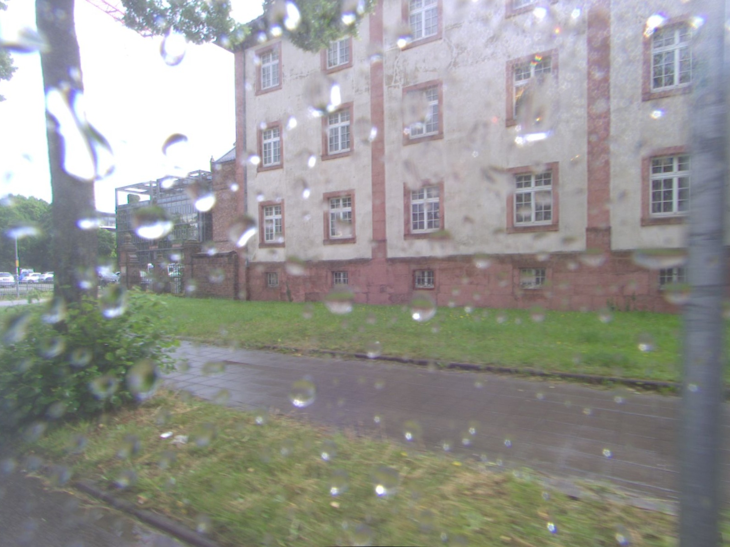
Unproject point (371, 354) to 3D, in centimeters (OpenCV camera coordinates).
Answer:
(10, 119, 679)

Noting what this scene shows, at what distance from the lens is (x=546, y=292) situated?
45.0 feet

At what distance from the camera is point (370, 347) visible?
23.7ft

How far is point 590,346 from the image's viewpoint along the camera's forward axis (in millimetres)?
6542

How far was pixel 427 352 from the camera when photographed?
6636 mm

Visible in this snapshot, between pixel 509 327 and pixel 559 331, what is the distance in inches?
40.1

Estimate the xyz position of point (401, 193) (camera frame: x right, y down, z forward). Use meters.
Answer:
(1.35, -2.82, 16.53)

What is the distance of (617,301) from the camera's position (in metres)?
12.7

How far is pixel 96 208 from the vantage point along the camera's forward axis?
499cm

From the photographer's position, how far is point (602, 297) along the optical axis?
1287cm

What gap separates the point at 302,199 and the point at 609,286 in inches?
477

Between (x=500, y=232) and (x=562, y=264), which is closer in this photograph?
(x=562, y=264)

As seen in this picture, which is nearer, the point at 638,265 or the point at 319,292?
the point at 638,265

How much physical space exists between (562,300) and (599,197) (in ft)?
10.0

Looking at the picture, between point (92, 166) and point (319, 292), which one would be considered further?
point (319, 292)

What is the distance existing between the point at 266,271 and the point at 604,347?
16.1 m

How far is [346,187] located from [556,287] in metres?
8.70

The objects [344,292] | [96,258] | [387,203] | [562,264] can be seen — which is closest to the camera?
[96,258]

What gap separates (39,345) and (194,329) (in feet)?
19.3

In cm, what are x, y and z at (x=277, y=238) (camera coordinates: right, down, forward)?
(-393, -152, 2030)

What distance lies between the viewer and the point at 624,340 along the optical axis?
277 inches

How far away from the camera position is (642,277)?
12.3 metres

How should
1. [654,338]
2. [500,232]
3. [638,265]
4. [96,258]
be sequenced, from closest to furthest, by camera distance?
[96,258], [654,338], [638,265], [500,232]
